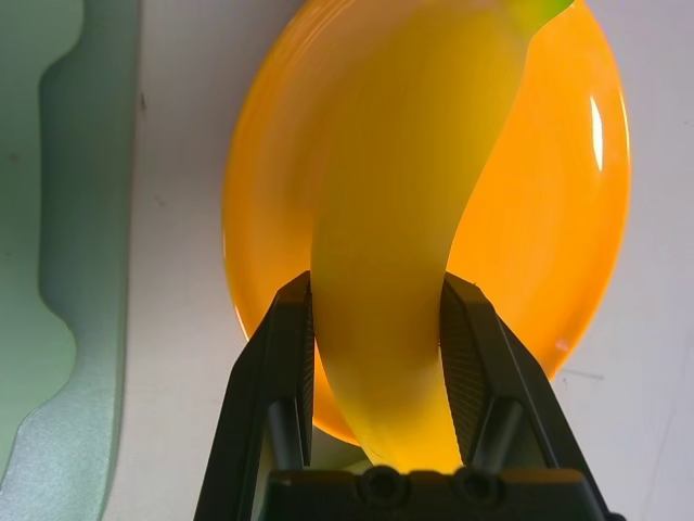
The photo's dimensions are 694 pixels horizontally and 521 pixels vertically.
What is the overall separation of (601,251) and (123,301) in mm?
232

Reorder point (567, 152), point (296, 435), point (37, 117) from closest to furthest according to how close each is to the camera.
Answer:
point (296, 435)
point (37, 117)
point (567, 152)

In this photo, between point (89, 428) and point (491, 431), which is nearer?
point (491, 431)

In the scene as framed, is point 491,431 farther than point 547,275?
No

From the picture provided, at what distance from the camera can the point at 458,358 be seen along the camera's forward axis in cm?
10.4

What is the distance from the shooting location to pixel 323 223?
0.111 meters

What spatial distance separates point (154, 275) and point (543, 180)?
0.182 meters

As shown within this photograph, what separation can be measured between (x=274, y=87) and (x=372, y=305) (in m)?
0.084

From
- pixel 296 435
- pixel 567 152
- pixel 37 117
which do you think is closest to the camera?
pixel 296 435

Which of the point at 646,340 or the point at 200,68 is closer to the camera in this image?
the point at 200,68

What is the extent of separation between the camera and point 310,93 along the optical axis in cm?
15.0

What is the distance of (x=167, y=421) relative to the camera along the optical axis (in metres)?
0.156

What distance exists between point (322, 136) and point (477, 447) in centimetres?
10.8

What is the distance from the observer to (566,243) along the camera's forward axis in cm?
22.6

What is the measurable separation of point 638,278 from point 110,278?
0.950ft

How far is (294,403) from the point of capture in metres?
0.078

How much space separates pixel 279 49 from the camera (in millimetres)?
143

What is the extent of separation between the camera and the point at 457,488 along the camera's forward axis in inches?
2.36

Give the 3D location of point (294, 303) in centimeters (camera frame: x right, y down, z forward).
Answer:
(-1.1, 1.1, 10.5)

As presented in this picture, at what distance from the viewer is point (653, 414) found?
302 mm

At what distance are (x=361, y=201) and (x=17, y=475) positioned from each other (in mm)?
143

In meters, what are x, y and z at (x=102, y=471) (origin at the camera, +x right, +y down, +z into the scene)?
(-0.084, 0.074, 0.149)

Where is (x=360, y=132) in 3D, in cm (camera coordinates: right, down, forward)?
(0.5, -3.0, 10.2)
